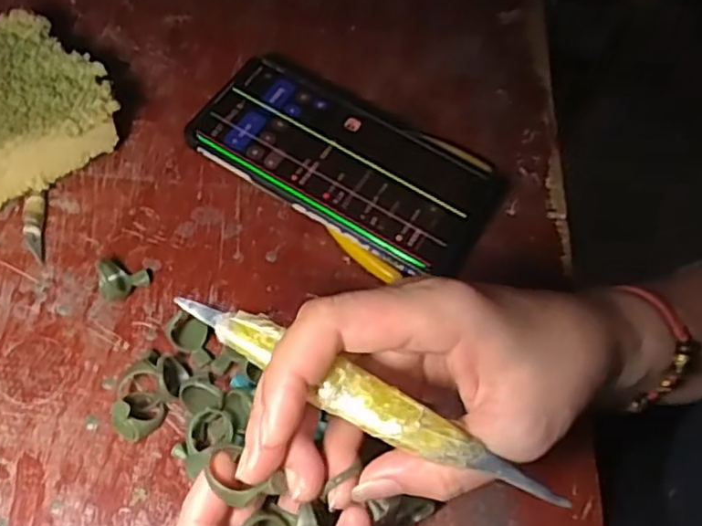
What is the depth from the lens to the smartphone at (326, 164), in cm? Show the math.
Edges: (222, 87), (478, 241)
Physical size parallel to the image plane ≈ 16.8 cm
Apparent size = √((478 - 222)² + (241 - 87)²) = 299 px
Focal length ≈ 690 px
Distance = focal length × physical size / apparent size = 690 × 16.8 / 299 = 38.8 cm
